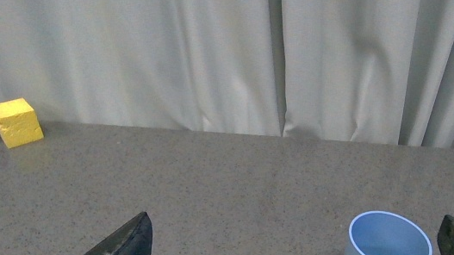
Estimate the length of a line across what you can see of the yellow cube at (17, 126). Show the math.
Real size ~ 8.6 cm
Edge pixels: (7, 100), (24, 144)
Apparent size = sqrt((24 - 7)**2 + (144 - 100)**2) = 47 px
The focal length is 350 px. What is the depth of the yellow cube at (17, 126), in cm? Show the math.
Depth = focal length * real size / apparent size = 350 * 8.6 / 47 = 64.0 cm
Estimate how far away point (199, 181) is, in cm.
56.2
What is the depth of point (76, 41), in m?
0.602
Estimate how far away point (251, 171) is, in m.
0.596
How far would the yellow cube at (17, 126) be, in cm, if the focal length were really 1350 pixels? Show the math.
Depth = focal length * real size / apparent size = 1350 * 8.6 / 47 = 247.0 cm
